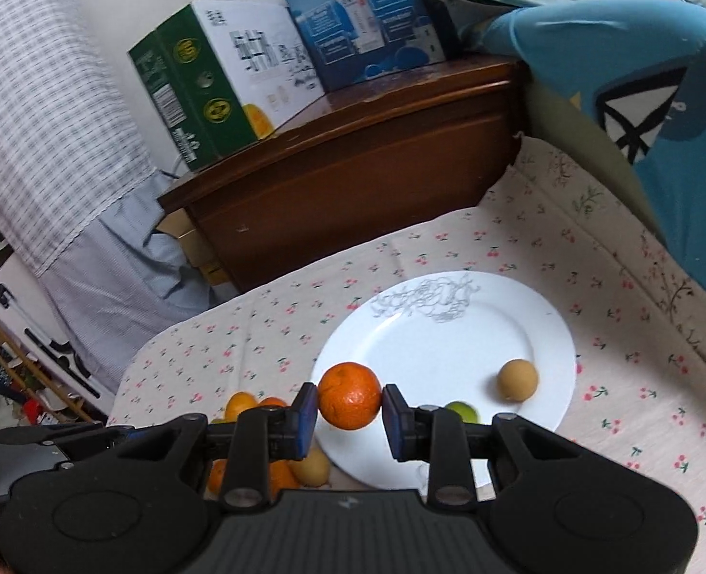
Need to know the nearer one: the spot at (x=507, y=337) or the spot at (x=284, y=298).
the spot at (x=507, y=337)

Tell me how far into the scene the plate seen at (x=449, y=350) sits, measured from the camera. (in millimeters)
276 millimetres

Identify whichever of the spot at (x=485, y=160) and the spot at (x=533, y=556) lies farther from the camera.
the spot at (x=485, y=160)

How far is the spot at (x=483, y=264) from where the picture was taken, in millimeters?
345 millimetres

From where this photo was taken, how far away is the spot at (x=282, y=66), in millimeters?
465 millimetres

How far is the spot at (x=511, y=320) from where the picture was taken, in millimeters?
270 millimetres

